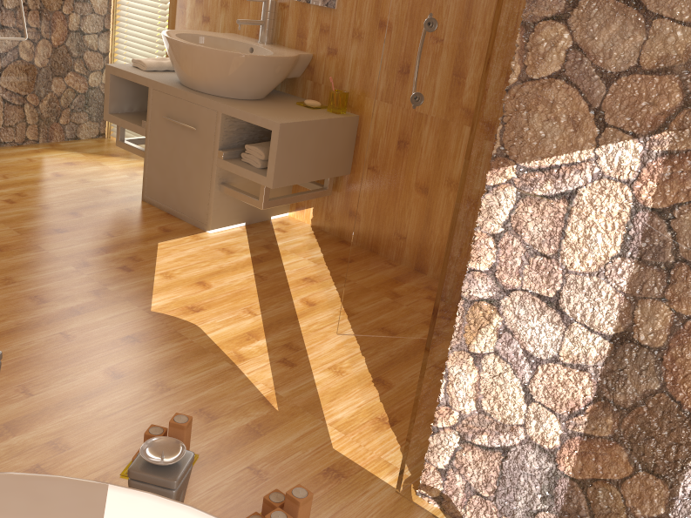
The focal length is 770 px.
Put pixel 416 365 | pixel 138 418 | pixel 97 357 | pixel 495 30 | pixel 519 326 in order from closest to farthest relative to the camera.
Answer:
pixel 495 30 → pixel 519 326 → pixel 138 418 → pixel 97 357 → pixel 416 365

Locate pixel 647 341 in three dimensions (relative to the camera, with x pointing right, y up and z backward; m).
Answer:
(0.56, -0.15, -1.44)

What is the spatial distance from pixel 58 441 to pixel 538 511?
44.8 inches

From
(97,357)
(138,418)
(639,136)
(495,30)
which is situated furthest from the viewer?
(97,357)

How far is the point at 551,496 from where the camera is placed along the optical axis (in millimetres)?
1644

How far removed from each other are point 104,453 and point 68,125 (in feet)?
9.27

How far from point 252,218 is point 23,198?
3.31ft

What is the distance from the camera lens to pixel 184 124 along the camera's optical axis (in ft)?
10.7

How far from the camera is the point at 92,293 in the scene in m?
2.65

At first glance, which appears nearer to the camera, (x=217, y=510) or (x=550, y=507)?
(x=550, y=507)

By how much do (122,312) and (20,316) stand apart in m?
0.31

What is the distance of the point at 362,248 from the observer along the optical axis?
248 cm

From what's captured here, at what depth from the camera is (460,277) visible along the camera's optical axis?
65.9 inches

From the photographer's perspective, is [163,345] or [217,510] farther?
[163,345]

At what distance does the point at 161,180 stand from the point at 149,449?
244 centimetres

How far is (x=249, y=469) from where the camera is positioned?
1916mm

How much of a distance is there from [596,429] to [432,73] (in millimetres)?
1190

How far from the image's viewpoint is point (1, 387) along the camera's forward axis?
207cm

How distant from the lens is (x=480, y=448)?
1.73 metres

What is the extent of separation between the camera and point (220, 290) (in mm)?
2828

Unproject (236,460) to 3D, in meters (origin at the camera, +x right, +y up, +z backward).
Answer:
(-0.27, -0.50, -1.94)

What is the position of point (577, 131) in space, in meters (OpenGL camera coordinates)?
(0.43, 0.24, -1.44)
